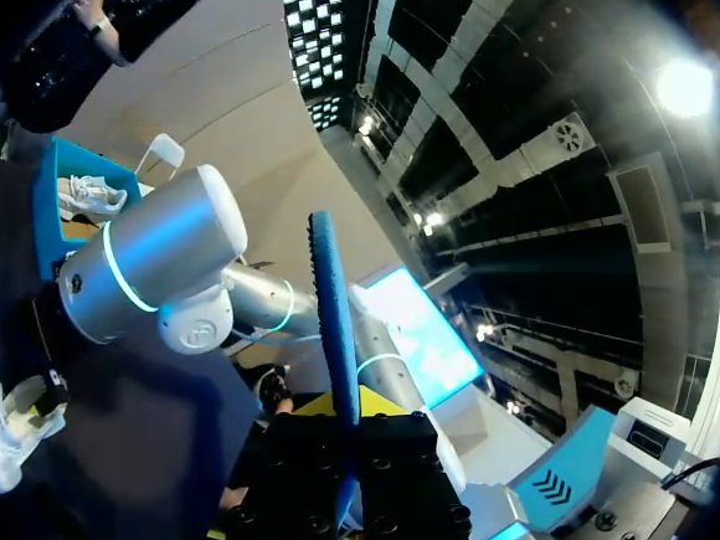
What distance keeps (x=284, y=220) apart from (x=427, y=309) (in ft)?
4.999

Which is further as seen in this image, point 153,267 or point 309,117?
point 309,117

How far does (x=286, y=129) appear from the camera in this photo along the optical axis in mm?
2255

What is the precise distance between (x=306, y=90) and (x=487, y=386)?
36.049ft

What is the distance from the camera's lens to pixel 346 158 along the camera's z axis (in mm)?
8761

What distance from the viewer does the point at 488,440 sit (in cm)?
212.7

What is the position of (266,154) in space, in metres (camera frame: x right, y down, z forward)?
(-0.921, -1.162, 2.325)

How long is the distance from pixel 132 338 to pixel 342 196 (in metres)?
2.195

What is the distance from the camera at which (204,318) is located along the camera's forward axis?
0.256 metres

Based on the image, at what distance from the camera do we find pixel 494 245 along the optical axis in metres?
6.113

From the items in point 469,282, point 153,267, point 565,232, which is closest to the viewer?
point 153,267

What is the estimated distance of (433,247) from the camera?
8.518 meters

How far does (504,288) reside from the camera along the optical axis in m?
6.364

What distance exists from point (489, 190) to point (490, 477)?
556.6 centimetres

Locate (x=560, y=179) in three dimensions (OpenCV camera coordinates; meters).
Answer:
(3.674, -1.733, 3.583)

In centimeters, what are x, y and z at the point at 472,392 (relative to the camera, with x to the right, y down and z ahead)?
(107.6, 114.8, 213.5)

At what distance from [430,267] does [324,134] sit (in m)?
6.129

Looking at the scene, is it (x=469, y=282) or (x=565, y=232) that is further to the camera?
(x=469, y=282)

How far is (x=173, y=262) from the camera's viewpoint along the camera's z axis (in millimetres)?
170

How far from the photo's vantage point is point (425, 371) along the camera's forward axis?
157.1 cm

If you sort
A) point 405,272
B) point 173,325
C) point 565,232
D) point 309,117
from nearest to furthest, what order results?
point 173,325, point 405,272, point 309,117, point 565,232

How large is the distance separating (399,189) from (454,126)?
358.4 centimetres
